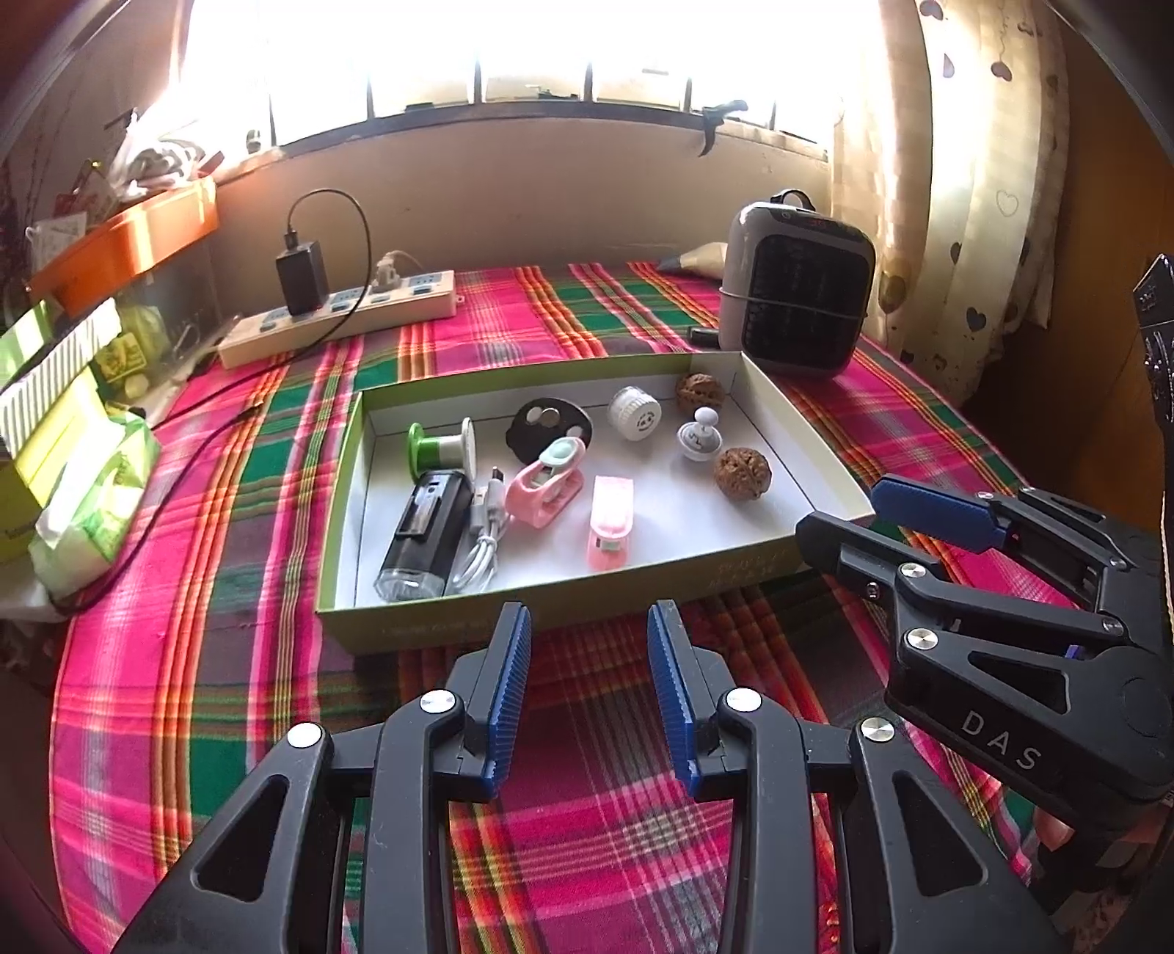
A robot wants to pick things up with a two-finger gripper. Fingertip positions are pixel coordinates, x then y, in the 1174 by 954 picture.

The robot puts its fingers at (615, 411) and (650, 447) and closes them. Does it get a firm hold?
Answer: Yes

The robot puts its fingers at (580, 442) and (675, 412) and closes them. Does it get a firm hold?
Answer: No

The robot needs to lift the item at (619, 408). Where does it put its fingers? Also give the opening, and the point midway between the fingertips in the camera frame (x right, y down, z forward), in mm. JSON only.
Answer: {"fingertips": [[595, 420], [668, 437]], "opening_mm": 44, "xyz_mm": [26, -40, 257]}

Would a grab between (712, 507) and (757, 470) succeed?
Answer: Yes

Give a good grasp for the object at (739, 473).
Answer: [[715, 509], [773, 487]]

